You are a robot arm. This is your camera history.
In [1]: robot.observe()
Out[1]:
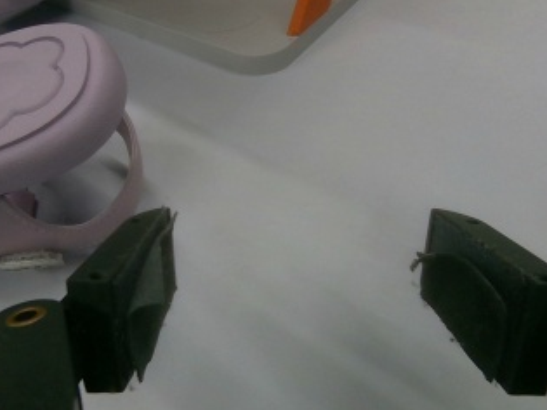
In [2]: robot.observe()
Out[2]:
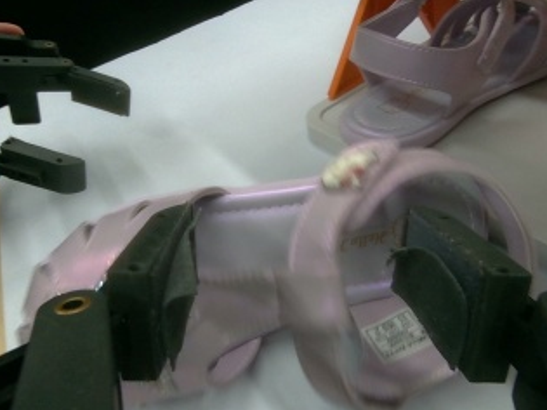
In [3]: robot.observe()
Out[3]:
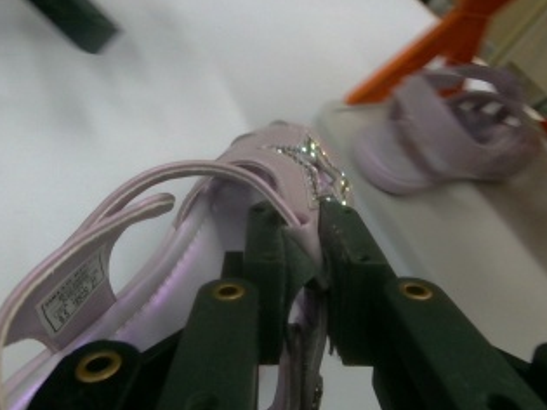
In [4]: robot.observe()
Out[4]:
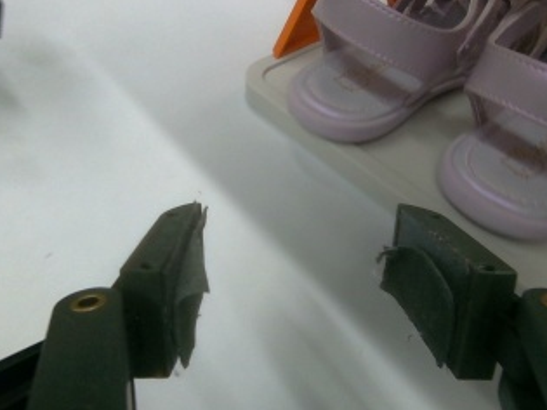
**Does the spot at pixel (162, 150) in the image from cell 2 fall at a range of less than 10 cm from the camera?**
No

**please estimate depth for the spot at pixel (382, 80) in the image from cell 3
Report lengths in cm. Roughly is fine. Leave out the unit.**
27

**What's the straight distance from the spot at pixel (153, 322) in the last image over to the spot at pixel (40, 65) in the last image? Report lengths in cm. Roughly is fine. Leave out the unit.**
23

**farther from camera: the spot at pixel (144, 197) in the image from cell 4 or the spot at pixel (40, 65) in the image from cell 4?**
spot at pixel (40, 65) in the image from cell 4

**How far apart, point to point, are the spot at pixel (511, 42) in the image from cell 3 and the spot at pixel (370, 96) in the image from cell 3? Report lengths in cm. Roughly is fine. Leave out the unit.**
172

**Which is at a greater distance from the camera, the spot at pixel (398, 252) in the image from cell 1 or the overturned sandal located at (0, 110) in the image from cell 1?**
spot at pixel (398, 252) in the image from cell 1

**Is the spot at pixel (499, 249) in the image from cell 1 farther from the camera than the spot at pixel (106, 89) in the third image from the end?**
No

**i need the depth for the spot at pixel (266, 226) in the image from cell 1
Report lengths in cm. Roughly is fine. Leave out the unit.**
15

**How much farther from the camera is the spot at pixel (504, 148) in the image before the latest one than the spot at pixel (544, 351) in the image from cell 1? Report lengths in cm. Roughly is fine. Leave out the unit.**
14

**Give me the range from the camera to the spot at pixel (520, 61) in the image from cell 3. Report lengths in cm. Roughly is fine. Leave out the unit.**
161

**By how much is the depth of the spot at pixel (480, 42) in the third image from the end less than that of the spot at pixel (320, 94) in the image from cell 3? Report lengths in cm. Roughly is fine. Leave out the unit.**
13

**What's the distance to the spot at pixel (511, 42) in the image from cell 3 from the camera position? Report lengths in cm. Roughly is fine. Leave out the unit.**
160

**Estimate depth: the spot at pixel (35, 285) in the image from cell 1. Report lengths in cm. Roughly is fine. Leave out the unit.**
14

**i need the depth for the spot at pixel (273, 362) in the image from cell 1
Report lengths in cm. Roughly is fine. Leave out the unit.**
12

